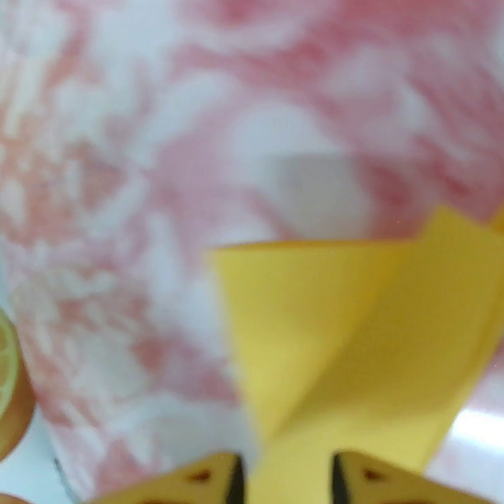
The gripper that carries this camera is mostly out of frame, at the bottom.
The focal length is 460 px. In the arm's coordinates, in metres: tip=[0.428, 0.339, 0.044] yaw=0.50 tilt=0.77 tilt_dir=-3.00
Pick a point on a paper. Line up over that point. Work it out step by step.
Paper: at (362, 347)
Going straight down, the gripper lands at: (395, 407)
Error right in the picture ≈ -0.011 m
Error up in the picture ≈ 0.016 m
Picture right, in the arm's axes = (cos(yaw), sin(yaw)) = (cos(0.50), sin(0.50)) = (0.878, 0.479)
Picture up, in the arm's axes = (-sin(yaw), cos(yaw)) = (-0.479, 0.878)
Move = error right × picture right + error up × picture up = -0.011 × (0.878, 0.479) + 0.016 × (-0.479, 0.878) = (-0.017, 0.009) m
New position = tip + move = (0.428, 0.339) + (-0.017, 0.009) = (0.411, 0.348) m
Distance to move = √((-0.017)² + 0.009²) = 0.019 m
Lined up before the move (within 0.02 m)? 0.019 < 0.02, so yes
